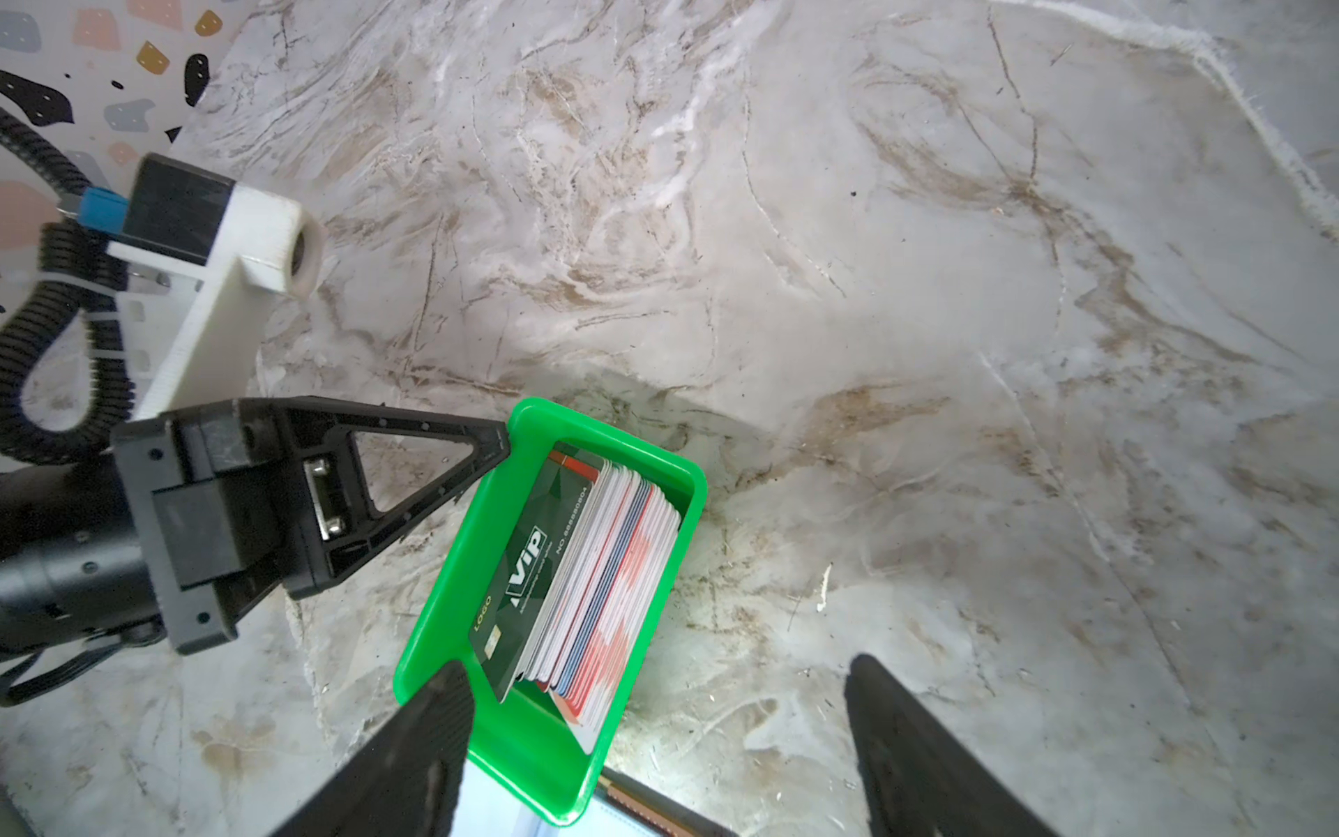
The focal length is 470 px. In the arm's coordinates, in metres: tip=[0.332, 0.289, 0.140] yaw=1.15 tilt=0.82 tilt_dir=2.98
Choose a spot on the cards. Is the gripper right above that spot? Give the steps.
Cards: pixel (602, 572)
Going straight down, the gripper lands at: (729, 625)
Offset right in the image ≈ -0.042 m
Offset up in the image ≈ 0.022 m
Image right, in the arm's axes = (cos(yaw), sin(yaw)) = (cos(1.15), sin(1.15)) = (0.408, 0.913)
Image up, in the arm's axes = (-sin(yaw), cos(yaw)) = (-0.913, 0.408)
Move = offset right × image right + offset up × image up = -0.042 × (0.408, 0.913) + 0.022 × (-0.913, 0.408) = (-0.037, -0.029) m
New position = tip + move = (0.332, 0.289) + (-0.037, -0.029) = (0.295, 0.260) m
Distance to move = √((-0.037)² + (-0.029)²) = 0.047 m
Lined up (within 0.02 m)? 0.047 ≥ 0.02, so no
